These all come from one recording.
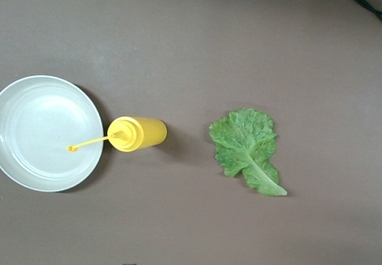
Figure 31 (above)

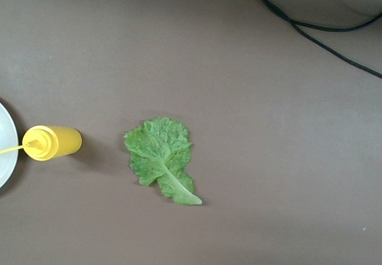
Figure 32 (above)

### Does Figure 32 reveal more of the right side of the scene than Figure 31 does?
yes

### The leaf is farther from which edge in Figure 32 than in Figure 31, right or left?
right

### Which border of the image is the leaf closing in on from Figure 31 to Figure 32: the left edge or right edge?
left edge

